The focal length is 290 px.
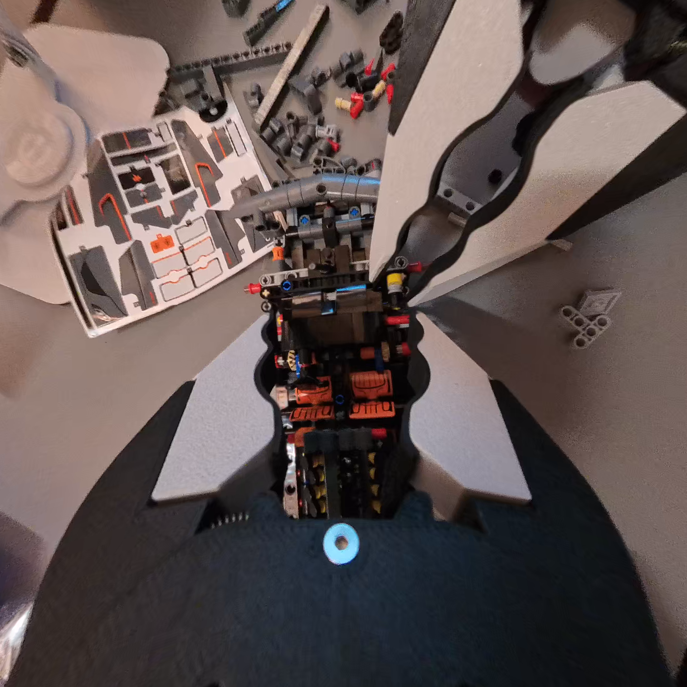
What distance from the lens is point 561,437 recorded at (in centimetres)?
16.4

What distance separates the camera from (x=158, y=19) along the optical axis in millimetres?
238

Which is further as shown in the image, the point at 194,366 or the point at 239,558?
the point at 194,366

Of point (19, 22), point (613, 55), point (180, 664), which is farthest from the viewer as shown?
point (19, 22)

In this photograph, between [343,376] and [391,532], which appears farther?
[343,376]

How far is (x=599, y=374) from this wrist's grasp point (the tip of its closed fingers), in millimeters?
149

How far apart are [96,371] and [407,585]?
0.26m

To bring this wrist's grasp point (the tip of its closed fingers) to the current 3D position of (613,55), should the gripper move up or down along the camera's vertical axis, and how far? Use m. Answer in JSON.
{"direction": "up", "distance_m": 0.071}

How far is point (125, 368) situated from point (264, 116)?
0.21 m

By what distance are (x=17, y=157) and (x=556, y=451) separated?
0.40m

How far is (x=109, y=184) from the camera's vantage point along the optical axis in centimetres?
21.9

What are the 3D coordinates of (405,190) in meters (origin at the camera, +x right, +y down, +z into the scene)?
(0.023, -0.058, 0.109)

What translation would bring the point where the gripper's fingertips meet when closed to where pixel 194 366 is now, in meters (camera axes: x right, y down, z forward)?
(-0.106, 0.032, 0.053)

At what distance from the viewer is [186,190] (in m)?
0.22

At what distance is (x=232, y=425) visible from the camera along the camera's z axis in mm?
75

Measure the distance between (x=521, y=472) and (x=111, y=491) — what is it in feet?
0.29

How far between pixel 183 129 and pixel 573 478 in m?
0.31

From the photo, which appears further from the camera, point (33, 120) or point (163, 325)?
point (33, 120)

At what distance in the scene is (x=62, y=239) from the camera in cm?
21.3

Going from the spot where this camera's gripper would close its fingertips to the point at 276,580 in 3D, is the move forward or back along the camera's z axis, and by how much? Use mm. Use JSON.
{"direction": "back", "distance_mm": 107}

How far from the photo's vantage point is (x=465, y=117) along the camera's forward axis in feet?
0.29

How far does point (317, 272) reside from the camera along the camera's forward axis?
0.520 ft

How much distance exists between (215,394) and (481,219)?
113 mm

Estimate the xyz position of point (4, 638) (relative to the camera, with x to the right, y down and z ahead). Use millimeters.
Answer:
(-216, 188, 183)

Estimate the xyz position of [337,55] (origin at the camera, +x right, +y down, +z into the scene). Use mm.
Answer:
(-5, -208, 209)

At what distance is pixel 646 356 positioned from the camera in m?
0.16

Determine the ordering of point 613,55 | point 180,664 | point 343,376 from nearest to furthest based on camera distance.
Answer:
point 180,664
point 613,55
point 343,376
